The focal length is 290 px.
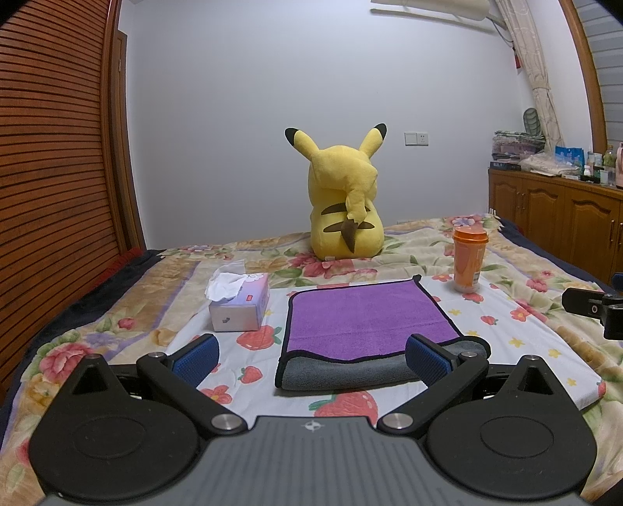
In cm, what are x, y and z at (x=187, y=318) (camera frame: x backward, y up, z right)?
(-59.7, -11.1, -28.3)

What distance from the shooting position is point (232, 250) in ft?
3.49

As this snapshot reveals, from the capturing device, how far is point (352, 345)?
443 millimetres

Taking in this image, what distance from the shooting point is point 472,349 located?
0.37 meters

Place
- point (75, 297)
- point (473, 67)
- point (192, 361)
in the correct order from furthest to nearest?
1. point (473, 67)
2. point (75, 297)
3. point (192, 361)

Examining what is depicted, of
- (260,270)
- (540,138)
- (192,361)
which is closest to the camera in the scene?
(192,361)

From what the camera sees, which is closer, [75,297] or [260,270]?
[75,297]

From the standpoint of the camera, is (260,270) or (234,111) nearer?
(260,270)

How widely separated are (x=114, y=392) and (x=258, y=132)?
1871mm

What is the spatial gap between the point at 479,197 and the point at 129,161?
2536mm

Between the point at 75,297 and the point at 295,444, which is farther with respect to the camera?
the point at 75,297

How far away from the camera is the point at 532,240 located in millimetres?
1421

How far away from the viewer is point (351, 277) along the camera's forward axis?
75.9cm

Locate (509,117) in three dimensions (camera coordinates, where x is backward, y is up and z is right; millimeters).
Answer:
(-1620, 1164, 1502)

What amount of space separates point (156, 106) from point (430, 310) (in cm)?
205.0

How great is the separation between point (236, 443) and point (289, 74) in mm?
1974

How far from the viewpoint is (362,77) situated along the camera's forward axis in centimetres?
157.1

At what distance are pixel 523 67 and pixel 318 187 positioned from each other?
2090mm

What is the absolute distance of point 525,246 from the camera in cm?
87.7

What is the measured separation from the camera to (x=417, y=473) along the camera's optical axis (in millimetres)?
42

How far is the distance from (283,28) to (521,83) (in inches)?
71.87

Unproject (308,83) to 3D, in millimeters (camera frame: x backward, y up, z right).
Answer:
(-1577, 1184, -34)

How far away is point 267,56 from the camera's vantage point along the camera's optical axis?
1490mm
